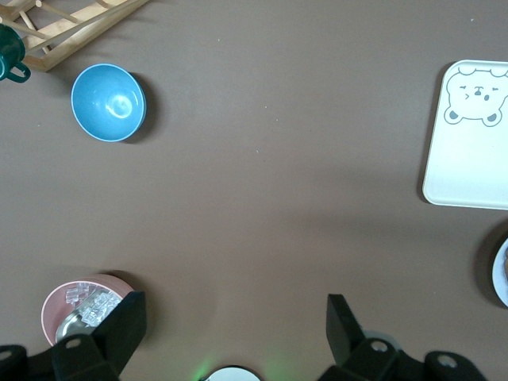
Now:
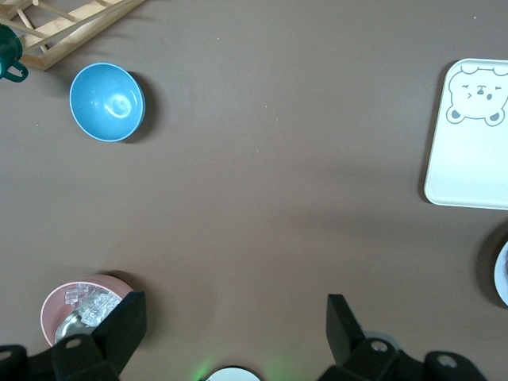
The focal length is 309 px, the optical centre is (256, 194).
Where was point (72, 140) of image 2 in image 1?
[73, 140]
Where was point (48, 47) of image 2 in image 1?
[50, 48]
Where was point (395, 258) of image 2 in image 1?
[394, 258]
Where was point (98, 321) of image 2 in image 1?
[99, 321]
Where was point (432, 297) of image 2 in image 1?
[431, 297]
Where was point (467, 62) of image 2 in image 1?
[464, 63]
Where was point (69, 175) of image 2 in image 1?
[70, 174]
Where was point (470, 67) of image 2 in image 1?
[467, 68]
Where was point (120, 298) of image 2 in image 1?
[120, 297]
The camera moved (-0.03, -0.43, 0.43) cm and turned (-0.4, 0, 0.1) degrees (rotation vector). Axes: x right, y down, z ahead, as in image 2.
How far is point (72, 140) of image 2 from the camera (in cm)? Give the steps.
Match in image 1: (73, 140)
Lens distortion: small
Corrected for the turn = (73, 140) rotated by (0.4, 0, -0.1) degrees = (73, 138)
Parallax in y = 138 - 140 = -2 px, too small to triangulate
Depth by eye ≈ 61.8 cm
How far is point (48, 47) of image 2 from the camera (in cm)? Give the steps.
Match in image 1: (50, 48)
Lens distortion: small
Corrected for the turn = (50, 48) rotated by (0.4, 0, -0.1) degrees = (49, 46)
Parallax in x = 49 - 48 = 1 px, too small to triangulate
Depth by eye ≈ 57.4 cm
